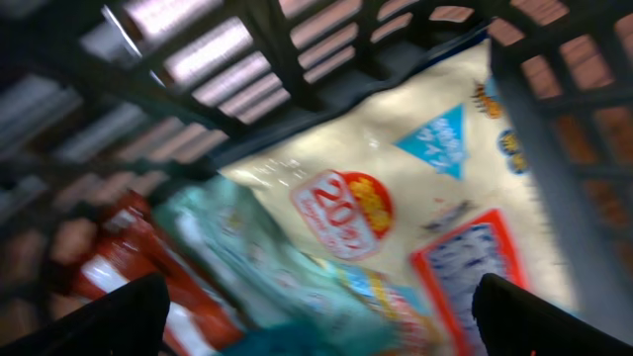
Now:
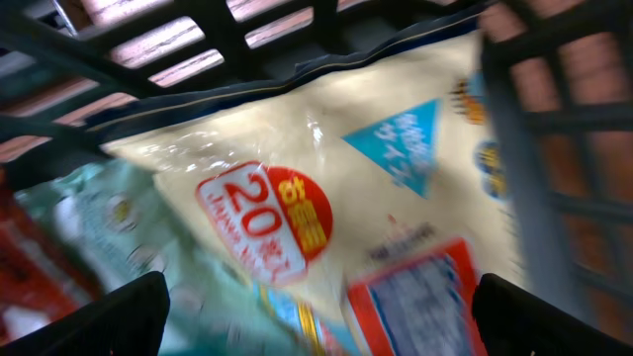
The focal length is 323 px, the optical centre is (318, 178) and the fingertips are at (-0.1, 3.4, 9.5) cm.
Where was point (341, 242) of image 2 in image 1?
[401, 222]
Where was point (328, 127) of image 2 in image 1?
[381, 137]
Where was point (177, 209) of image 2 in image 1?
[275, 212]
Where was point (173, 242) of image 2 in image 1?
[266, 239]
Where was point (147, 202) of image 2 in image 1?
[246, 210]
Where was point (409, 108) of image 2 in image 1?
[441, 113]
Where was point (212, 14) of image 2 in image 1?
[287, 68]
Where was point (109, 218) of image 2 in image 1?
[223, 226]
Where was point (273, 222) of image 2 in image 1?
[349, 214]
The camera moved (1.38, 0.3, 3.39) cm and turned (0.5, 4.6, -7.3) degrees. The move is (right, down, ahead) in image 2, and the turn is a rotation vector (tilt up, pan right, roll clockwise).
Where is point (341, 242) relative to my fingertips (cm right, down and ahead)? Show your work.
In image 1: (401, 222)
Lens distortion: small
Without the rotation = (401, 222) rotated by (-0.5, -4.6, 7.3) degrees = (368, 233)
Disparity in x = 368 - 341 = 27 px
Pixels from centre = 368 - 318 = 50 px
Depth = (focal length × move right - pixels from centre × move ahead) / disparity = (323 × 1.38 - 50 × 3.39) / 27 = (445.74 - 169.5) / 27 = 276.24 / 27 = 10.2 cm
Right of the camera = (x - centre x) × depth / focal length = (341 - 318) × 10.2 / 323 = 0.7 cm
Down from the camera = (y - centre y) × depth / focal length = (242 - 178) × 10.2 / 323 = 2.0 cm
From the fingertips = (right, down, depth) - fingertips = (0.7, 2.0, 10.2) - (-0.1, 3.4, 9.5) = (0.8, -1.4, 0.7) cm
Would the fingertips close on that exact spot? maybe
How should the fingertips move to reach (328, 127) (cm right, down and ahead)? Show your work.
In image 1: (381, 137)
Lens distortion: small
Without the rotation = (381, 137) rotated by (-0.5, -4.6, 7.3) degrees = (359, 147)
Disparity in x = 359 - 328 = 31 px
Pixels from centre = 359 - 318 = 41 px
Depth = (focal length × move right - pixels from centre × move ahead) / disparity = (323 × 1.38 - 41 × 3.39) / 31 = (445.74 - 138.99) / 31 = 306.75 / 31 = 9.9 cm
Right of the camera = (x - centre x) × depth / focal length = (328 - 318) × 9.9 / 323 = 0.3 cm
Down from the camera = (y - centre y) × depth / focal length = (127 - 178) × 9.9 / 323 = -1.6 cm
From the fingertips = (right, down, depth) - fingertips = (0.3, -1.6, 9.9) - (-0.1, 3.4, 9.5) = (0.4, -5.0, 0.4) cm
Would the fingertips close on that exact spot? no
